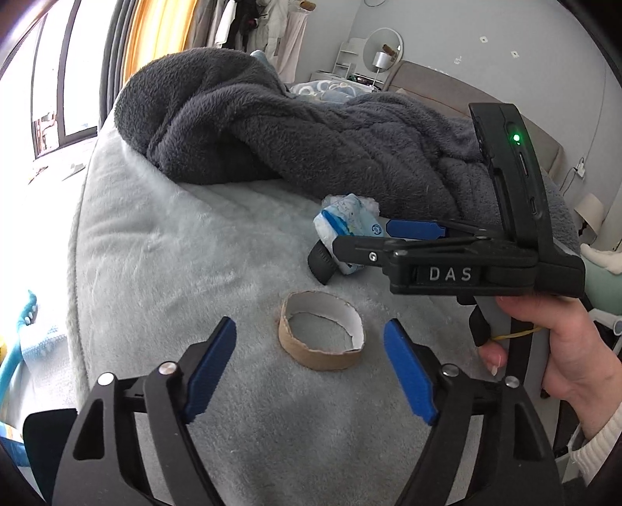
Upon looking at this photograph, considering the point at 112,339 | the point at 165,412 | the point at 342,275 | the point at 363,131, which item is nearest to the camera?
the point at 165,412

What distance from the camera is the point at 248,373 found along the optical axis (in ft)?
0.367

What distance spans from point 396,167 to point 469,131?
18.4 cm

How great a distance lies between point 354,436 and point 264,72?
42.3cm

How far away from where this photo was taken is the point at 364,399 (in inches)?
4.44

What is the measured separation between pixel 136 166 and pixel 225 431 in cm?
31.6

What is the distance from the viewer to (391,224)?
0.227 meters

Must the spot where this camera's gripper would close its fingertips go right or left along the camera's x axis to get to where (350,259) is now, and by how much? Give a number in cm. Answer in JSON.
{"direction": "right", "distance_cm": 2.7}

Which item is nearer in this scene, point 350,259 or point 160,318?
point 160,318

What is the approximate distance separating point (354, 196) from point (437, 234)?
0.088 metres

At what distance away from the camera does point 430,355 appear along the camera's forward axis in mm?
79

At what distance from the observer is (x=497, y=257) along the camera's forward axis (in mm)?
83

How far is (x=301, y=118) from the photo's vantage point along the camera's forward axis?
0.243 metres

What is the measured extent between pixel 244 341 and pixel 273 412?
1.73 inches

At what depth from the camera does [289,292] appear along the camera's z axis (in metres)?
0.164

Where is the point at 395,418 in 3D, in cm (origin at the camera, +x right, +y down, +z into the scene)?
(4.8, 9.0, 10.6)

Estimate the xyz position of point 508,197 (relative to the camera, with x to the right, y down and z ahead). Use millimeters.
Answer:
(101, -31, 88)

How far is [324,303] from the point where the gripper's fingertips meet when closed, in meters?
0.024

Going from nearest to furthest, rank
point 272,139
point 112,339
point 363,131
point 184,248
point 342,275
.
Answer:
1. point 112,339
2. point 184,248
3. point 342,275
4. point 272,139
5. point 363,131

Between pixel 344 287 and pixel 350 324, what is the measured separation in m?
0.040

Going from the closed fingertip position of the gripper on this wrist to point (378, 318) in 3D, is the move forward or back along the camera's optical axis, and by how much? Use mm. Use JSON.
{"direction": "forward", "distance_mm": 34}

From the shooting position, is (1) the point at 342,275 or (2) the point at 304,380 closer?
(2) the point at 304,380

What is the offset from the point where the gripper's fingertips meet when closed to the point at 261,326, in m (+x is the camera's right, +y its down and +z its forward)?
(-0.028, 0.006, 0.006)

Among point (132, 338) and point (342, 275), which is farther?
point (342, 275)

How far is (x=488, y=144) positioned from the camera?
0.284 ft

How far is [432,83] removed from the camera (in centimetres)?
136.3

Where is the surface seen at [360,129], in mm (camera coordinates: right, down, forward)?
(78, -196, 323)
